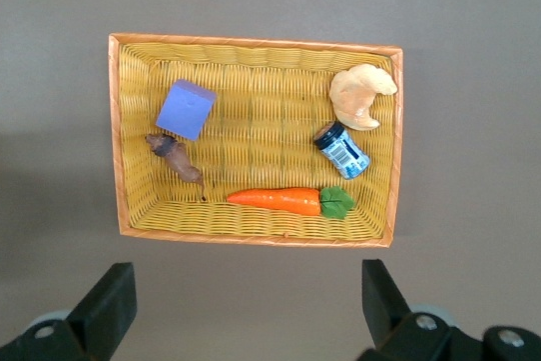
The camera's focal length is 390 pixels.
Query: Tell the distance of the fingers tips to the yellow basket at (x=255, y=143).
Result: approx. 0.429 metres
